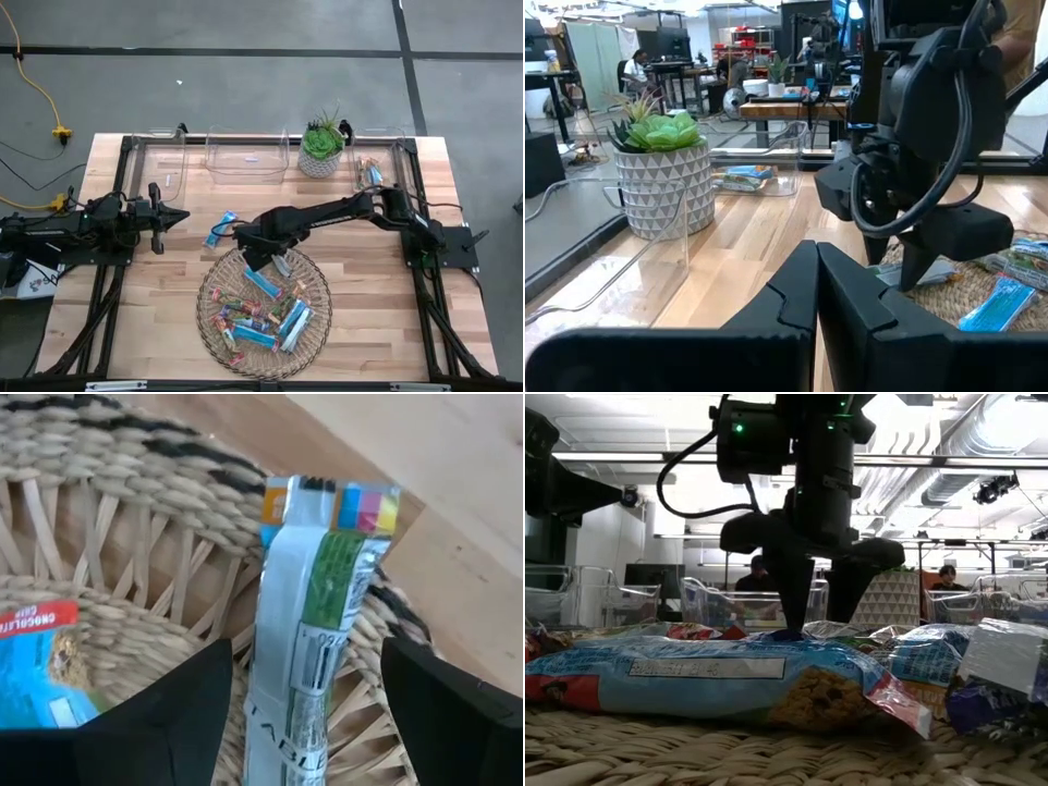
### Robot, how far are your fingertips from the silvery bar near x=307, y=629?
0.017 meters

